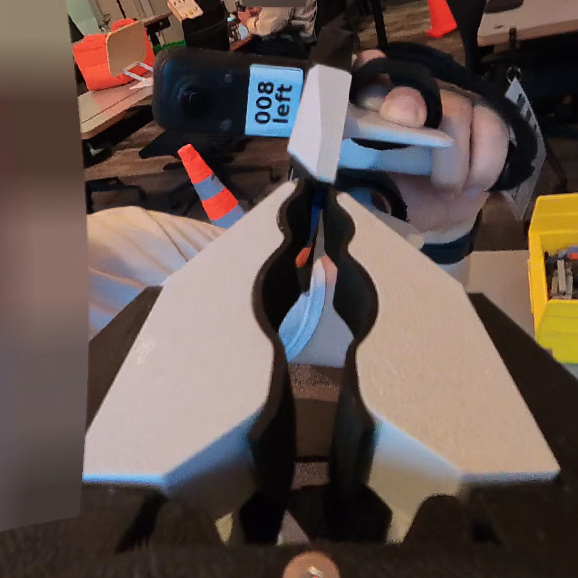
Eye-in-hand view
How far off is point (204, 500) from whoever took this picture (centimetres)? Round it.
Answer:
Depth: 7 centimetres.
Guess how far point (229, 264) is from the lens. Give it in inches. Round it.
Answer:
4 inches, roughly.
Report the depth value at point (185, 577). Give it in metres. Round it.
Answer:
That's 0.06 metres.
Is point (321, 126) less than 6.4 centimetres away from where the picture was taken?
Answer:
No.
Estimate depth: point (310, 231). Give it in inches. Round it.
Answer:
It's roughly 5 inches from the lens.
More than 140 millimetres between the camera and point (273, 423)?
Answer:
No.
